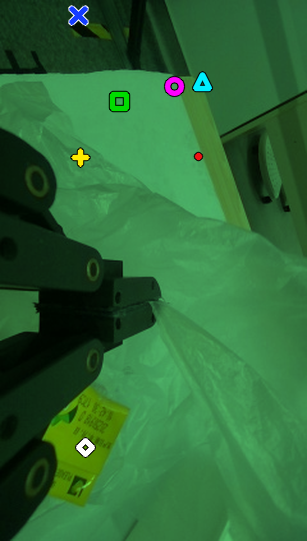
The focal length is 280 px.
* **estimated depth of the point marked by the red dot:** 37 centimetres
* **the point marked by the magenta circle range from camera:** 35 centimetres
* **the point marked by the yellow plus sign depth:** 23 centimetres
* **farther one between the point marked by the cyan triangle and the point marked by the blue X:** the point marked by the cyan triangle
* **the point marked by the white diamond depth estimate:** 11 centimetres
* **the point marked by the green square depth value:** 28 centimetres
